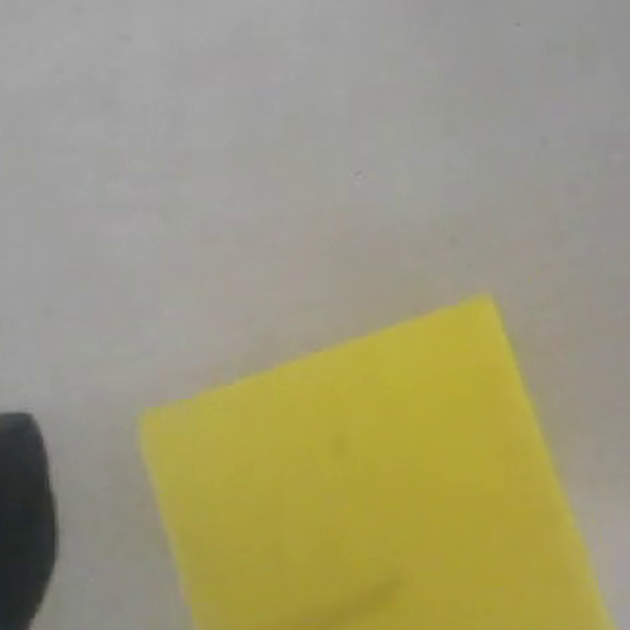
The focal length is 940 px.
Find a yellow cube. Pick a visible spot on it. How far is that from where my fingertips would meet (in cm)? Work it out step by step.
Where the fingertips would meet: pixel (426, 483), depth ≈ 12.1 cm
Yellow cube: pixel (378, 550), depth ≈ 14.6 cm
Forward = object depth - fingertip depth = 14.6 - 12.1 = 2.5 cm
Right of the fingertips ≈ -0.7 cm
Down from the fingertips ≈ 1.6 cm
Total distance = √(forward² + right² + down²) = √(2.5² + (-0.7)² + 1.6²) = 3.0 cm
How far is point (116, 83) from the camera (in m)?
0.217
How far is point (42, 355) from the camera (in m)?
0.205
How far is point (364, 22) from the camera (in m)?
0.225
